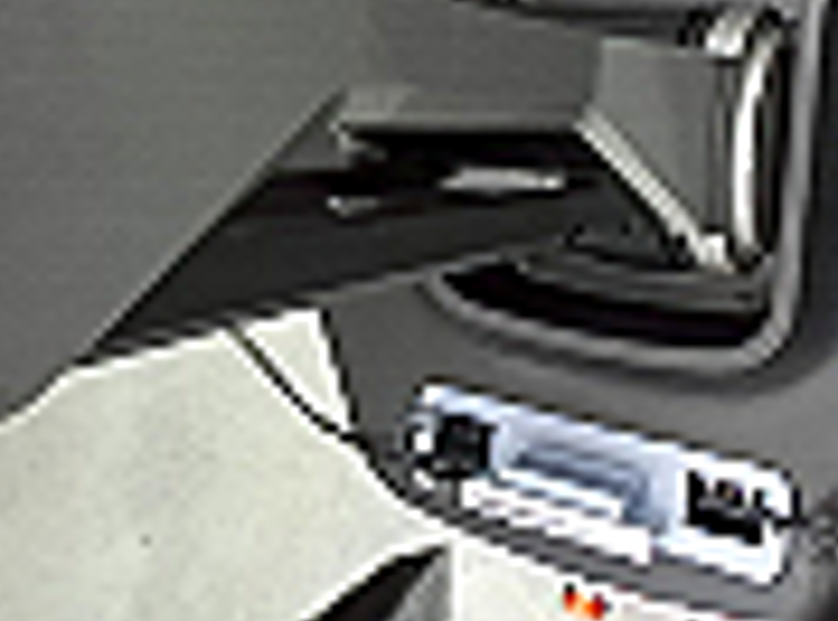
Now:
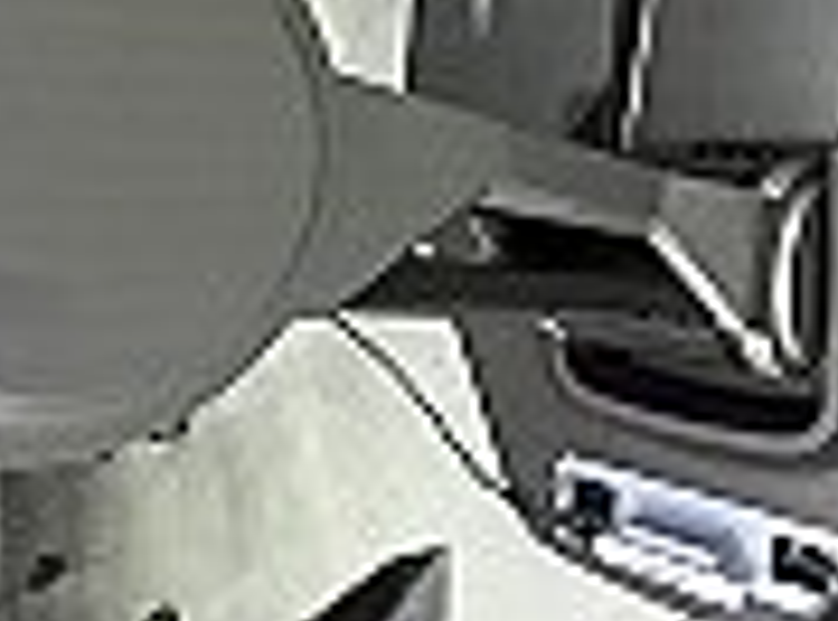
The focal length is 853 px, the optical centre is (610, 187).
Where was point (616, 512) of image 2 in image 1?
[494, 453]
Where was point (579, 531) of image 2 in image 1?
[442, 476]
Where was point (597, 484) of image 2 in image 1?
[468, 418]
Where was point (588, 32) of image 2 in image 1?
out of view
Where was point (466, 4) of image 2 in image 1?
out of view
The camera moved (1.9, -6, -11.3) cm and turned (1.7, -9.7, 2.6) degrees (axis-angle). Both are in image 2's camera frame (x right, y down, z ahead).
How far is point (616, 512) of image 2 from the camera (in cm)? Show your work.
In image 1: (494, 453)
Lens distortion: small
Corrected for the turn = (494, 453) rotated by (-1.7, 9.7, -2.6) degrees = (651, 481)
Parallax in x = 651 - 616 = 35 px
Pixels from centre = 651 - 610 = 41 px
Depth = (focal length · move right - pixels from centre · move ahead) / parallax = (853 · 1.9 - 41 · (-11.3)) / 35 = (1620.7 - (-463.3)) / 35 = 2084 / 35 = 59.5 cm
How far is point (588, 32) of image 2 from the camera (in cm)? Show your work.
In image 1: out of view, so can't triangulate
Depth ≈ 64.3 cm
